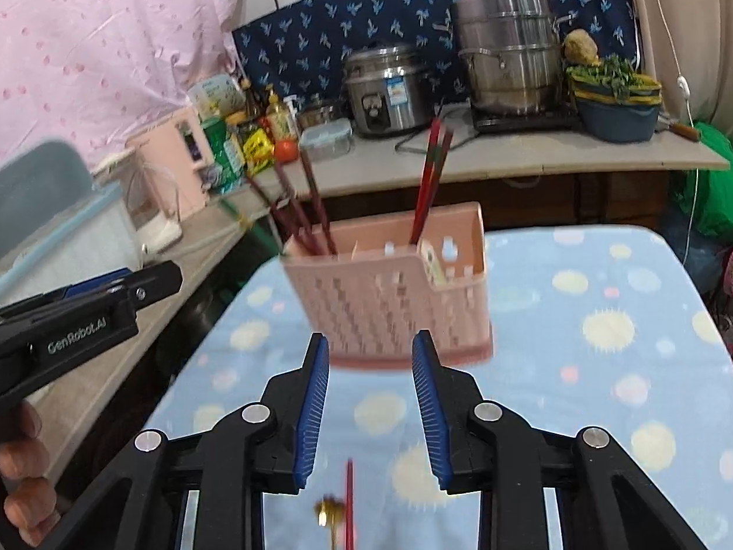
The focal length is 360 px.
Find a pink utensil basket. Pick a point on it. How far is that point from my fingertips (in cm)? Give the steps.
Where the fingertips would meet: at (373, 355), depth ≈ 12.9 cm
Pink utensil basket: at (369, 299), depth ≈ 32.7 cm
Ahead = object depth − fingertip depth = 32.7 − 12.9 = 19.8 cm
Right of the fingertips ≈ -0.2 cm
Down from the fingertips ≈ 0.3 cm
Total distance = √(ahead² + right² + down²) = √(19.8² + (-0.2)² + 0.3²) = 19.8 cm
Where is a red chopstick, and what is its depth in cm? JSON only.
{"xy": [349, 470], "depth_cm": 28.4}
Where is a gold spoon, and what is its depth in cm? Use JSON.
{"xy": [330, 510], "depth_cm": 24.6}
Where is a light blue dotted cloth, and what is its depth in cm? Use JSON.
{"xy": [606, 336], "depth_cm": 32.0}
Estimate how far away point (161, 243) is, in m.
0.651
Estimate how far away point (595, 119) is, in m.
0.676
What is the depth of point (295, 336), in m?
0.461
